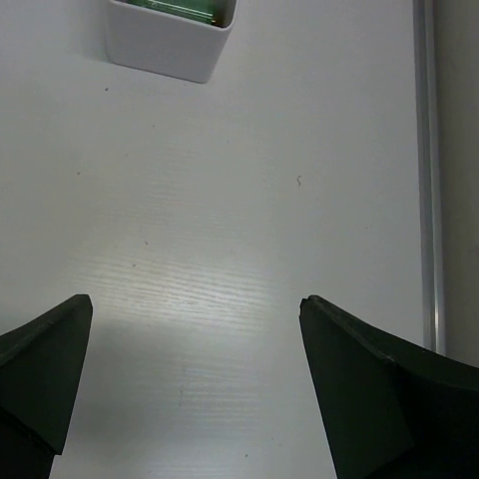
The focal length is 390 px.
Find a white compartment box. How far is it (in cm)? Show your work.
Location: (151, 40)
Endpoints: (107, 41), (226, 41)
Apparent size = 226 - 107 = 119 px
Actual size: about 9.4 cm
Depth = focal length * actual size / apparent size = 390 * 9.4 / 119 = 30.8 cm
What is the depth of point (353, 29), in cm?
39.5
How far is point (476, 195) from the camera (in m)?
0.38
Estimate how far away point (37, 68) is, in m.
0.32
